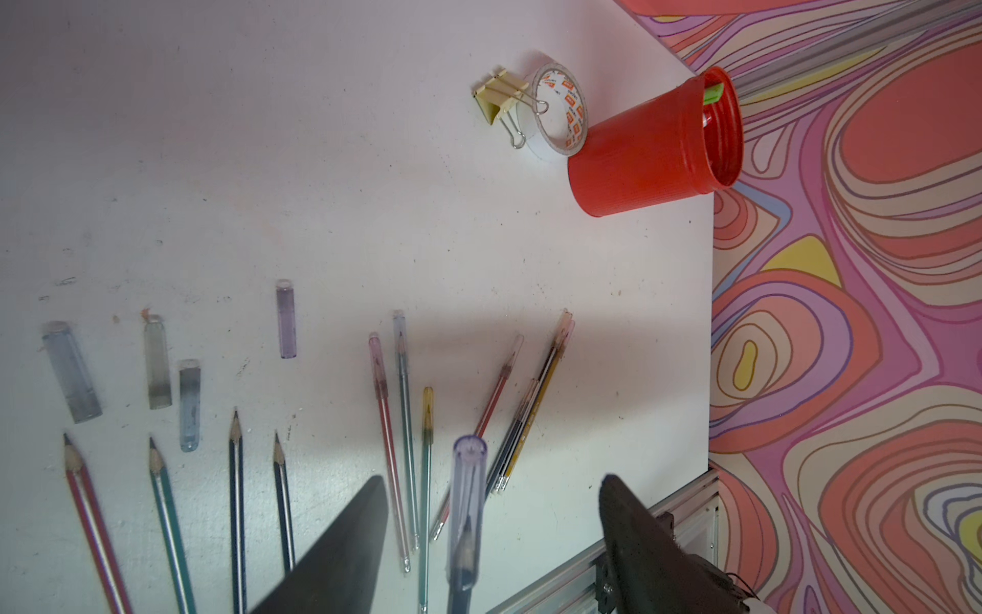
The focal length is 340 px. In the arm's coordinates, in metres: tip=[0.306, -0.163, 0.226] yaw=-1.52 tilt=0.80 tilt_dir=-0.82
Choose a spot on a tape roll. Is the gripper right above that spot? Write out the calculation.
Tape roll: at (573, 105)
Spot straight below the gripper: (320, 375)
Gap right in the image: about 0.270 m
Gap up in the image: about 0.273 m
Image right, in the arm's axes = (cos(yaw), sin(yaw)) = (cos(-1.52), sin(-1.52)) = (0.051, -0.999)
Image up, in the arm's axes = (-sin(yaw), cos(yaw)) = (0.999, 0.051)
Move = gap right * image right + gap up * image up = 0.270 * (0.051, -0.999) + 0.273 * (0.999, 0.051) = (0.286, -0.256) m
Goal = tip + move = (0.306, -0.163) + (0.286, -0.256) = (0.592, -0.419) m
Distance to move = sqrt(0.286^2 + (-0.256)^2) = 0.384 m
Lined up (within 0.02 m)? 0.384 >= 0.02, so no
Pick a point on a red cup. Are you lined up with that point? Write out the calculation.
Red cup: at (637, 153)
Spot straight below the gripper: (320, 375)
Gap right in the image: about 0.278 m
Gap up in the image: about 0.196 m
Image right, in the arm's axes = (cos(yaw), sin(yaw)) = (cos(-1.52), sin(-1.52)) = (0.051, -0.999)
Image up, in the arm's axes = (-sin(yaw), cos(yaw)) = (0.999, 0.051)
Move = gap right * image right + gap up * image up = 0.278 * (0.051, -0.999) + 0.196 * (0.999, 0.051) = (0.210, -0.268) m
Goal = tip + move = (0.306, -0.163) + (0.210, -0.268) = (0.516, -0.431) m
Distance to move = sqrt(0.210^2 + (-0.268)^2) = 0.340 m
Lined up (within 0.02 m)? 0.340 >= 0.02, so no
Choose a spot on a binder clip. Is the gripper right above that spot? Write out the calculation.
Binder clip: at (499, 101)
Spot straight below the gripper: (320, 375)
Gap right in the image: about 0.152 m
Gap up in the image: about 0.236 m
Image right, in the arm's axes = (cos(yaw), sin(yaw)) = (cos(-1.52), sin(-1.52)) = (0.051, -0.999)
Image up, in the arm's axes = (-sin(yaw), cos(yaw)) = (0.999, 0.051)
Move = gap right * image right + gap up * image up = 0.152 * (0.051, -0.999) + 0.236 * (0.999, 0.051) = (0.244, -0.140) m
Goal = tip + move = (0.306, -0.163) + (0.244, -0.140) = (0.550, -0.303) m
Distance to move = sqrt(0.244^2 + (-0.140)^2) = 0.281 m
Lined up (within 0.02 m)? 0.281 >= 0.02, so no
